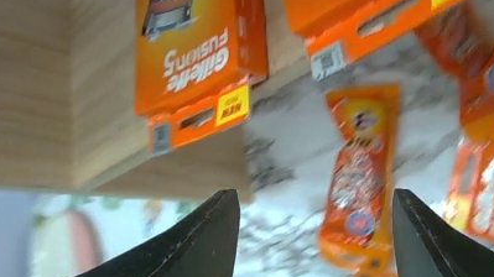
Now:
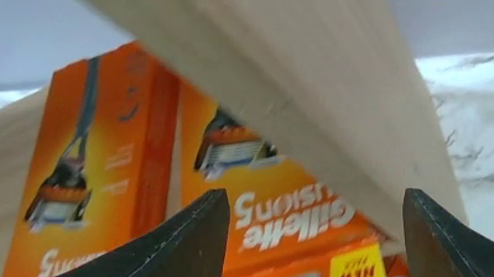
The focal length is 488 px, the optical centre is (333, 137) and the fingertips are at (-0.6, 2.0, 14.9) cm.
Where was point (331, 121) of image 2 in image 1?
out of view
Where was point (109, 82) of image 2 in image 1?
out of view
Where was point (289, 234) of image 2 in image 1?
out of view
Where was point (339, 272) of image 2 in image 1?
out of view
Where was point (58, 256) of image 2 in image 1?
[177, 54]
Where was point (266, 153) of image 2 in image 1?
out of view
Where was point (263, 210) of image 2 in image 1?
out of view
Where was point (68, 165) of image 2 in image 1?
out of view
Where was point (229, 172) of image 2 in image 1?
out of view
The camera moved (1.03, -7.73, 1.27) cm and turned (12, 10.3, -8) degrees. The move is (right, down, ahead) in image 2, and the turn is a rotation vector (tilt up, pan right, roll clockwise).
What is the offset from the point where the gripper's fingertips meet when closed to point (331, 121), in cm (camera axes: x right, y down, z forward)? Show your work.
In image 1: out of view, so can't triangulate
Depth by eye ~ 15.8 cm
Right of the camera = (x - centre x) * depth / focal length = (331 - 333) * 15.8 / 488 = -0.1 cm
Down from the camera = (y - centre y) * depth / focal length = (121 - 137) * 15.8 / 488 = -0.5 cm
Offset = (right, down, depth) - fingertips = (-0.1, -0.5, 15.8) - (-0.6, 2.0, 14.9) = (0.5, -2.5, 0.9) cm
Between the fingers? no
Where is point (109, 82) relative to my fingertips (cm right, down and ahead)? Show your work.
In image 1: out of view, so can't triangulate
Depth by eye ~ 32.7 cm
Right of the camera ~ -15.2 cm
Down from the camera ~ -3.7 cm
Offset = (right, down, depth) - fingertips = (-15.2, -3.7, 32.7) - (-0.6, 2.0, 14.9) = (-14.6, -5.7, 17.8) cm
Between the fingers? no
